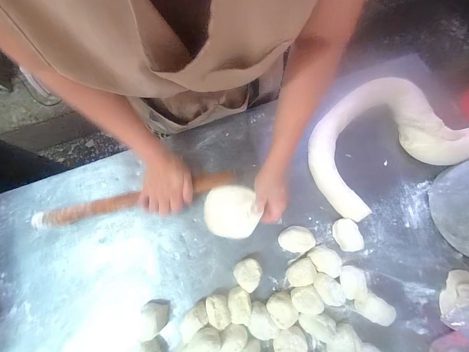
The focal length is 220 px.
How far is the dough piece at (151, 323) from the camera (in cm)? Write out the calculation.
Endpoints: (151, 300), (151, 339)
Physical span ≈ 7.0 cm
Span in the image = 339 - 300 = 39 px
Depth = focal length * physical span / span in the image = 220 * 7.0 / 39 = 39.5 cm
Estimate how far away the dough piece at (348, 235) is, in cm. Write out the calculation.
Endpoints: (348, 218), (348, 252)
Physical span ≈ 6.4 cm
Span in the image = 252 - 218 = 34 px
Depth = focal length * physical span / span in the image = 220 * 6.4 / 34 = 41.4 cm
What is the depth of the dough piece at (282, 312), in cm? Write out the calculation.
Endpoints: (273, 293), (290, 327)
Physical span ≈ 6.7 cm
Span in the image = sqrt((290 - 273)^2 + (327 - 293)^2) = 38 px
Depth = focal length * physical span / span in the image = 220 * 6.7 / 38 = 38.8 cm
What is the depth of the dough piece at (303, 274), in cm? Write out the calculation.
Endpoints: (286, 272), (317, 272)
Physical span ≈ 5.7 cm
Span in the image = 317 - 286 = 31 px
Depth = focal length * physical span / span in the image = 220 * 5.7 / 31 = 40.5 cm
